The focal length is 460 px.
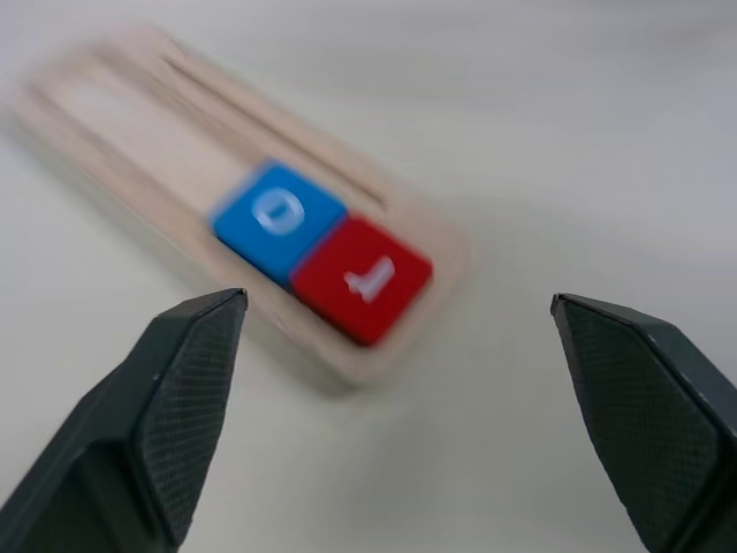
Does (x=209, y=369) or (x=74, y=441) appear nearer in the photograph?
(x=74, y=441)

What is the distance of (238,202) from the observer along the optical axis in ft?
0.447

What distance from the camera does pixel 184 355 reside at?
0.222 feet

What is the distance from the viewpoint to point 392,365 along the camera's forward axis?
0.420 ft

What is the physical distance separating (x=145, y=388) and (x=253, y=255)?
7.2 centimetres

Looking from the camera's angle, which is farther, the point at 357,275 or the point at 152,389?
the point at 357,275

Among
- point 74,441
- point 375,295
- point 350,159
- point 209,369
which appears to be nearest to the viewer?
point 74,441

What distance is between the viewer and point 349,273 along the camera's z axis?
124mm

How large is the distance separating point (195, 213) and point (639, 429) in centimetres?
13.8

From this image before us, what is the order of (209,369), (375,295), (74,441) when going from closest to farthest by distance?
(74,441) → (209,369) → (375,295)

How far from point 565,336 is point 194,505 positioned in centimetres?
7.8

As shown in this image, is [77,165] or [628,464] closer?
[628,464]

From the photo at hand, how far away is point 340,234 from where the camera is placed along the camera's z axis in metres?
0.130

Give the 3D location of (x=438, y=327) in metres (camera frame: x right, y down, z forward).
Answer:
(0.021, 0.014, 0.134)

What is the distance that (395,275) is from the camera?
0.123 meters

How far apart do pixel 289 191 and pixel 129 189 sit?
64mm

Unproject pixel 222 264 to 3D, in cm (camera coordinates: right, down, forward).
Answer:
(-4.5, -0.5, 14.2)

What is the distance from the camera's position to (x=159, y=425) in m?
0.061

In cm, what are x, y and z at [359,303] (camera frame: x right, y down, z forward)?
(-0.2, 0.6, 11.9)

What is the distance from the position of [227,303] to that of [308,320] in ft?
0.134

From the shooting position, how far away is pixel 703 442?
0.058 meters

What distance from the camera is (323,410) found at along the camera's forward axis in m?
0.121
